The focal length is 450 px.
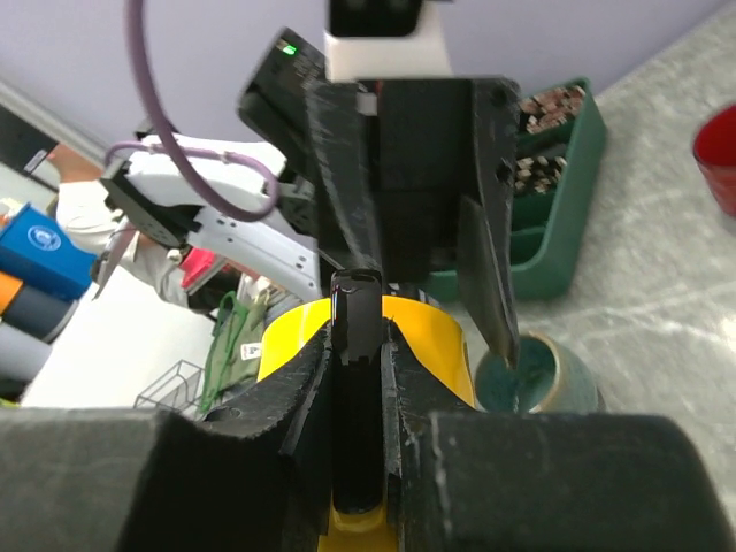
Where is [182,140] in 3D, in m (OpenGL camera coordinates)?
(-0.187, 0.127, -0.431)

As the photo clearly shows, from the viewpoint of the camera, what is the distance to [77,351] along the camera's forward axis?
216.3 cm

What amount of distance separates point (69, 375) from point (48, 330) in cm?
27.2

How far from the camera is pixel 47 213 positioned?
2.404m

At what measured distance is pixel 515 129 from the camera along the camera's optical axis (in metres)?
0.197

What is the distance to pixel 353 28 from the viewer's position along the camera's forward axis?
201 mm

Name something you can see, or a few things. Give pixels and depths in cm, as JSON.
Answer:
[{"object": "teal cup", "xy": [535, 374], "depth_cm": 47.3}, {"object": "handle", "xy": [357, 391], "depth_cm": 11.4}]

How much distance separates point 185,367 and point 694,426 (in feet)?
7.583

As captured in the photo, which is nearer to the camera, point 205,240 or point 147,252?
point 205,240

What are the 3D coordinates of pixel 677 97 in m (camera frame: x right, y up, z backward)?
(0.388, 0.227, -0.575)

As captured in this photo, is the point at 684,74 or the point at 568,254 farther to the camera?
the point at 684,74

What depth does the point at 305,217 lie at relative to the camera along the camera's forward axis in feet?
1.203

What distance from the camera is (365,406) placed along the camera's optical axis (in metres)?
0.113

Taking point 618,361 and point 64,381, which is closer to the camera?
point 618,361

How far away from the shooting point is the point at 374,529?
0.111 meters

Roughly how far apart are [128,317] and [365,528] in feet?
8.347

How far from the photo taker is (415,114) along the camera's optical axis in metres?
0.203

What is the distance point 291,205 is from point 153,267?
1.449 meters
